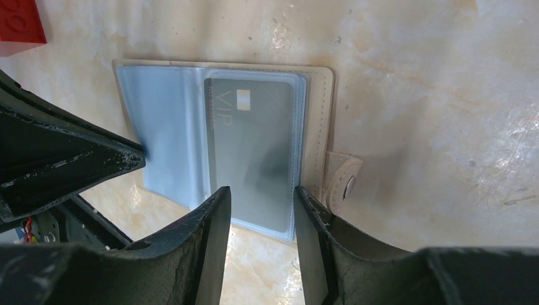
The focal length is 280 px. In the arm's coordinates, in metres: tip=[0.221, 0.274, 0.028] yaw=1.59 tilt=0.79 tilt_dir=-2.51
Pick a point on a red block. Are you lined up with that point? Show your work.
Red block: pixel (21, 28)
Spot straight below the gripper: (269, 187)
Error right in the picture ≈ -0.236 m
Error up in the picture ≈ 0.103 m
Picture right, in the arm's axes = (cos(yaw), sin(yaw)) = (cos(1.59), sin(1.59)) = (-0.019, 1.000)
Picture up, in the arm's axes = (-sin(yaw), cos(yaw)) = (-1.000, -0.019)
Move = error right × picture right + error up × picture up = -0.236 × (-0.019, 1.000) + 0.103 × (-1.000, -0.019) = (-0.099, -0.238) m
Goal = tip + move = (0.221, 0.274) + (-0.099, -0.238) = (0.122, 0.036) m
Length of the move = √((-0.099)² + (-0.238)²) = 0.258 m
Lined up (within 0.02 m)? 0.258 ≥ 0.02, so no
